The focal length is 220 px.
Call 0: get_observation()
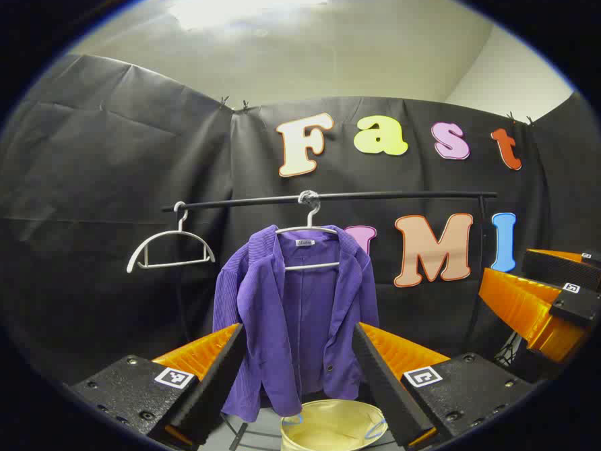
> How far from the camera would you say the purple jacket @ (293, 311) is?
19.2 inches.
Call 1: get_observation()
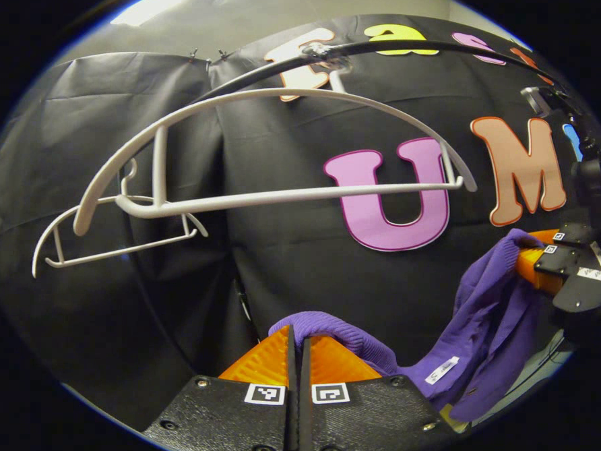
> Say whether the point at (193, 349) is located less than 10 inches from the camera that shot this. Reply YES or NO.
NO.
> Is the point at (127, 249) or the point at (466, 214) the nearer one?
The point at (127, 249).
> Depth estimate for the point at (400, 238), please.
18.8 inches.
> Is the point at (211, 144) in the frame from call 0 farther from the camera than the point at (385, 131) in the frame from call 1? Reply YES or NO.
YES.
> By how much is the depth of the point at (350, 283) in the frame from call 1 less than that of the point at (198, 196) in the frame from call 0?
9.1 inches.
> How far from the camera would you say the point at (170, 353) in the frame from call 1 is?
14.0 inches.
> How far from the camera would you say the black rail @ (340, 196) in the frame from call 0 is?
18.0 inches.
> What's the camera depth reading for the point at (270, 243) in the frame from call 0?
15.3 inches.
